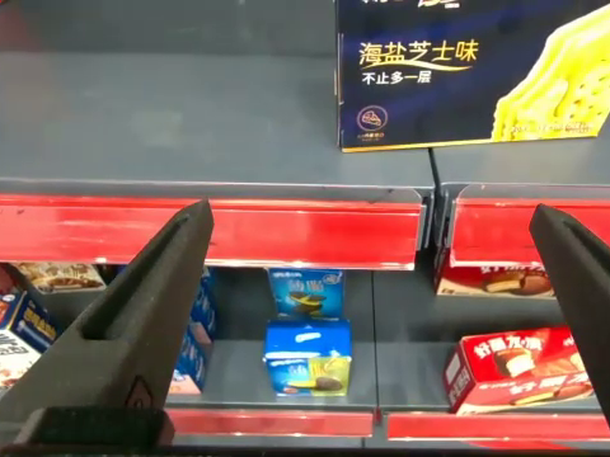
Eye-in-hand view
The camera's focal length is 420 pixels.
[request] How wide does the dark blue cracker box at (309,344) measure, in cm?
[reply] Somewhere near 9.5 centimetres.
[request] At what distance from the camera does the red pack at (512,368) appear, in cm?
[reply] About 46.6 centimetres from the camera.
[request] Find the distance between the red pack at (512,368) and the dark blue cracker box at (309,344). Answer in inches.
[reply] Just about 9.0 inches.
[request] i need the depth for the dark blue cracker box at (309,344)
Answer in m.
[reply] Around 0.460 metres.
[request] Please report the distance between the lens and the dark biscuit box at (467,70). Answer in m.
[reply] Maybe 0.215 metres.
